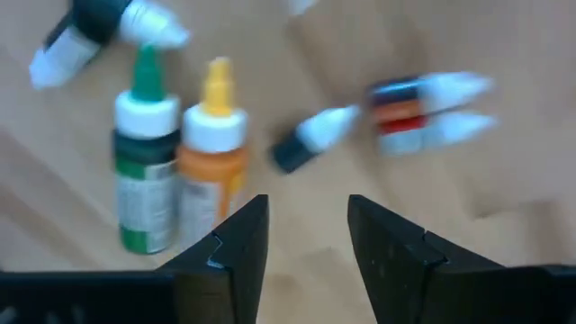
Which way along the left-right axis of the frame is the hand from the green-labelled plastic dropper bottle at [142, 171]? Answer in JSON.
=> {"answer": "right"}
Tell me: right or left, which direction moves the gripper toward the orange at [209, 166]? Answer in JSON.
=> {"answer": "left"}
